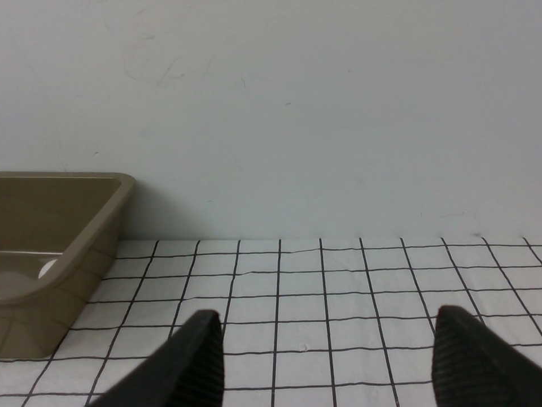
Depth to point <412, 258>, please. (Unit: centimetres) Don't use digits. Fifty-seven centimetres
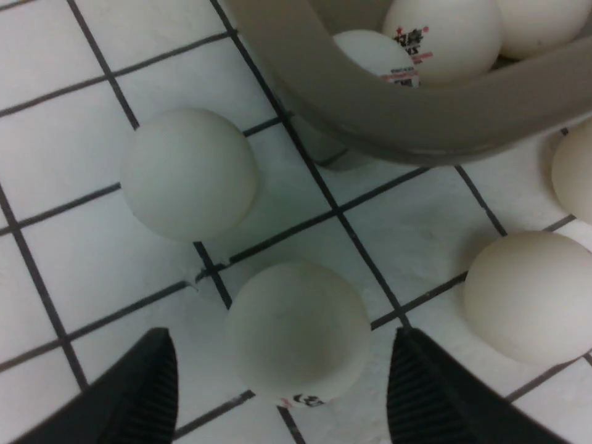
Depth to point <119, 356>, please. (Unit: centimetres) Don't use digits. Sixteen centimetres
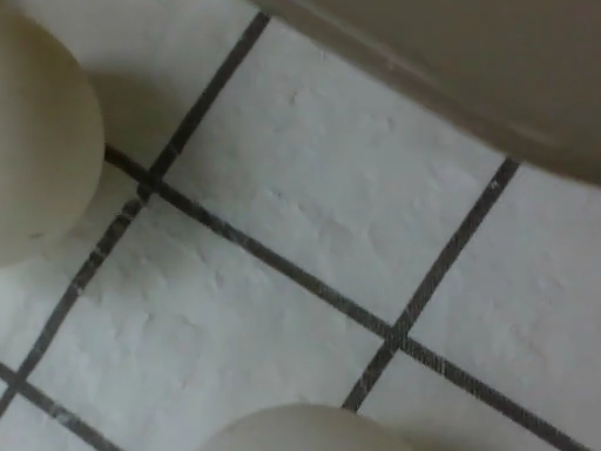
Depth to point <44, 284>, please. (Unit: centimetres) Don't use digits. Eighteen centimetres
